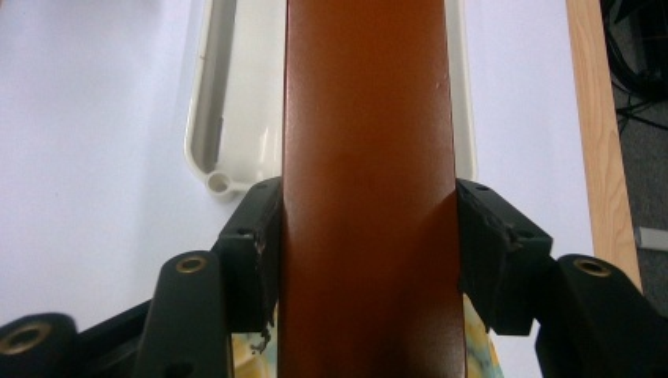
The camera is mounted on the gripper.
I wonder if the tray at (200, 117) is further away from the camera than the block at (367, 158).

Yes.

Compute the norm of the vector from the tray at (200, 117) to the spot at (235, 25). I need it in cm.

roughly 9.4 centimetres

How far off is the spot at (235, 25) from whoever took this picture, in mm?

I'd say 271 millimetres.

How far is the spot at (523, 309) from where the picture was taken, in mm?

74 millimetres from the camera.

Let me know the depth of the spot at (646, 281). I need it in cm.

It's roughly 114.9 centimetres from the lens.

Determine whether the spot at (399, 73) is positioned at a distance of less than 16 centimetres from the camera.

Yes.

